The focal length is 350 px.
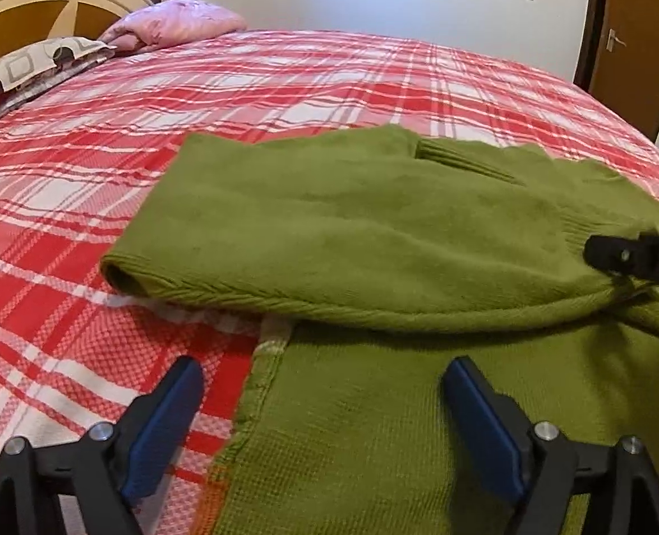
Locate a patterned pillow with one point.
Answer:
[18, 76]

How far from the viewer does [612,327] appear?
0.126m

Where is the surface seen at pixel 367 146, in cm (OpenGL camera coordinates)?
(2.6, 8.3, -22.5)

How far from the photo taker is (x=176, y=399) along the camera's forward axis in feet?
0.276

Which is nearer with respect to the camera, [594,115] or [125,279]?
[125,279]

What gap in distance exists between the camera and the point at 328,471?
86 mm

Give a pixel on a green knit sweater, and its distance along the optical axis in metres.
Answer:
(332, 222), 0.147 metres

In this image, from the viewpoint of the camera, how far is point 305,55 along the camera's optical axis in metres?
0.609

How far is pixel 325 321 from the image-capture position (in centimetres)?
11.9

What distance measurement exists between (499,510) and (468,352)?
0.060 meters

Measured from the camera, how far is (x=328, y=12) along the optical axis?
174.3 cm

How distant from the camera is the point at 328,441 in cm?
9.2

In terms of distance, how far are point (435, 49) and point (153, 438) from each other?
1.208m

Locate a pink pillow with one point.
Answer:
[175, 23]

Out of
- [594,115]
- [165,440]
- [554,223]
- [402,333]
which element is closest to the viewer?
[165,440]

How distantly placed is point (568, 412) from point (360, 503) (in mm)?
84

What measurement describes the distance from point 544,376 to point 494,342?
0.026 m

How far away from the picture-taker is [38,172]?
23.8cm

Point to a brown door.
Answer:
[635,9]

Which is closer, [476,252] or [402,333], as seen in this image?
[402,333]

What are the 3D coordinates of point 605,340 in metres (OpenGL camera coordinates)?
(0.130, -0.034, -0.121)
